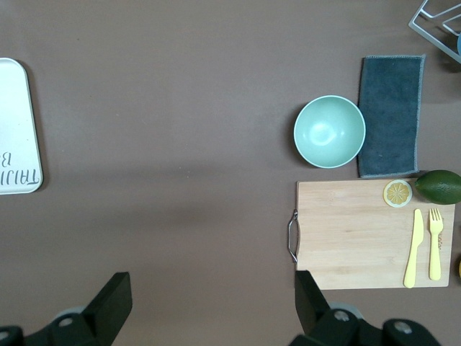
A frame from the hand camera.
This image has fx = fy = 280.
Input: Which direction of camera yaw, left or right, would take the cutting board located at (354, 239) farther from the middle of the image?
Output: left
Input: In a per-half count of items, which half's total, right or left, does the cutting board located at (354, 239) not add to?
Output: left
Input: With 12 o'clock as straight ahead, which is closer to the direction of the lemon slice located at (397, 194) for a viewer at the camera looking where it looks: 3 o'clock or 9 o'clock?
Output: 3 o'clock
